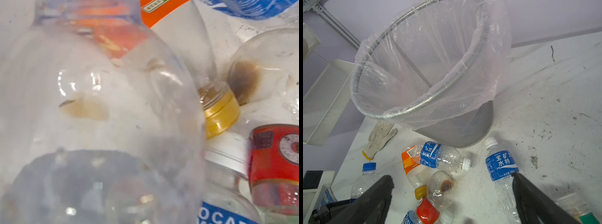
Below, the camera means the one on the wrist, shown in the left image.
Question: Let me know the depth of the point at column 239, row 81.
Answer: 23.2 centimeters.

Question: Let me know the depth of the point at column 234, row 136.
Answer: 20.7 centimeters.

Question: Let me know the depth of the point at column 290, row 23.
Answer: 23.2 centimeters.

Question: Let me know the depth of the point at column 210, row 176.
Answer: 20.6 centimeters.

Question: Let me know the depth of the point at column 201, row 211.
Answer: 19.1 centimeters.

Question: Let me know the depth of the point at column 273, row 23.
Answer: 22.9 centimeters.

